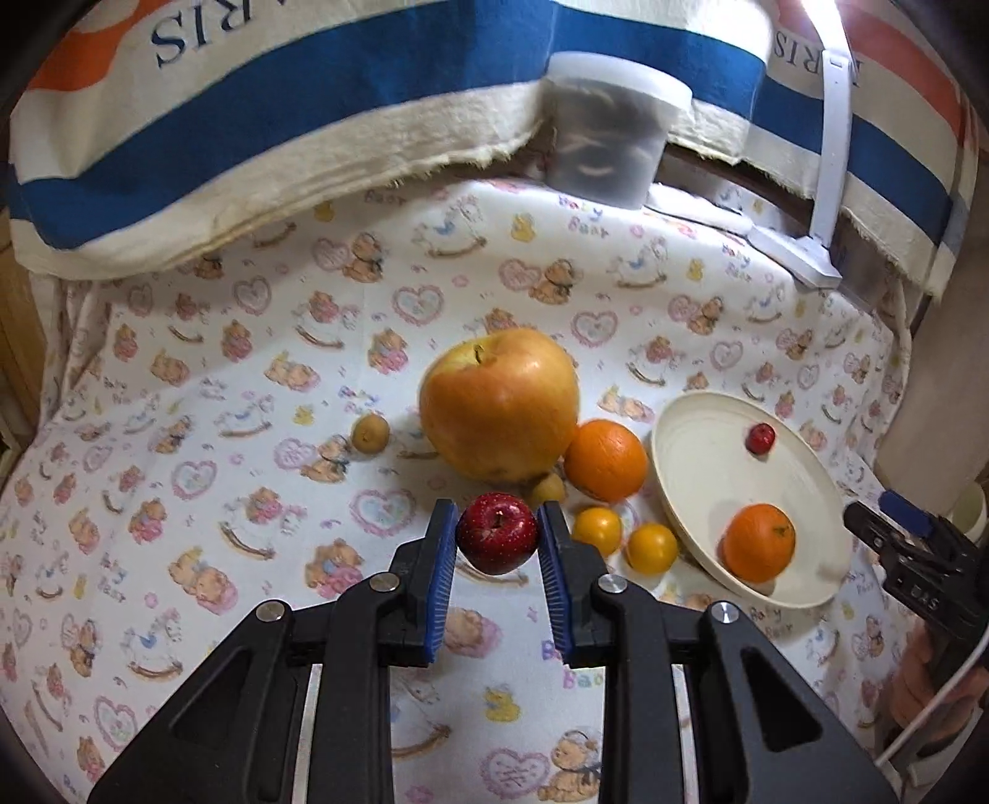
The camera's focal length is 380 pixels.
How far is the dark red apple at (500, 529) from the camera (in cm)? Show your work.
Actual size ~ 2.4 cm
Edge pixels: (469, 561), (525, 505)
Size in the image = sqrt((525 - 469)**2 + (561 - 505)**2) = 79 px
Distance from the camera = focal length * actual size / size in the image = 380 * 2.4 / 79 = 11.5 cm
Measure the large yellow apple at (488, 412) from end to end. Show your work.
Actual size ~ 7.9 cm
Edge pixels: (423, 431), (578, 387)
Size in the image = sqrt((578 - 423)**2 + (431 - 387)**2) = 161 px
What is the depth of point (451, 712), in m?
0.12
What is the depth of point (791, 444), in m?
0.26
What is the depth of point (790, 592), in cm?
16.9
